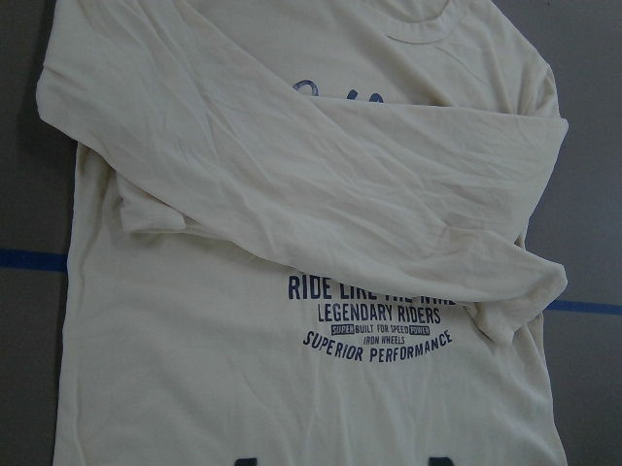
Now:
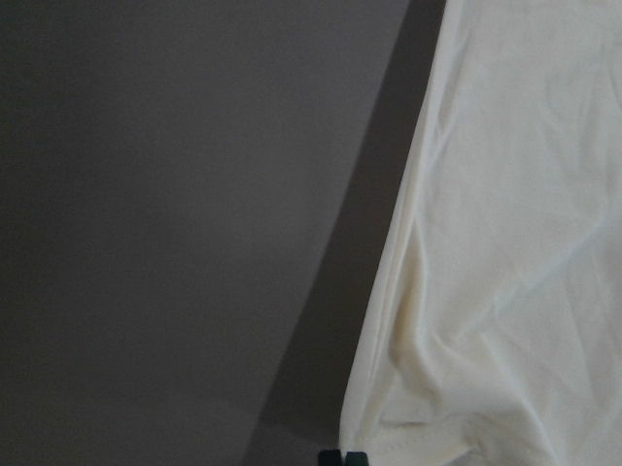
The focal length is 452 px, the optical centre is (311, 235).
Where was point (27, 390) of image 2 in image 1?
out of view
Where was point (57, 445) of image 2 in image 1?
out of view
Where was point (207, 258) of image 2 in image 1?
out of view
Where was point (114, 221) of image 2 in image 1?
out of view
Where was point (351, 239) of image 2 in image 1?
out of view
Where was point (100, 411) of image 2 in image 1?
out of view
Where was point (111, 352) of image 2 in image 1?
out of view
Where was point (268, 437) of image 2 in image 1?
out of view
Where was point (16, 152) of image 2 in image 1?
out of view
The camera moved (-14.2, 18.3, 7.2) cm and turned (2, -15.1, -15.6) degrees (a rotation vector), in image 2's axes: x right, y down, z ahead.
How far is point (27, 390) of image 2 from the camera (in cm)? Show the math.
Same point in image 1: out of view, so can't triangulate
Depth by eye ≈ 16.2 cm
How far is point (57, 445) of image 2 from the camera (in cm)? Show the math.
Same point in image 1: out of view, so can't triangulate
Depth by eye ≈ 16.3 cm
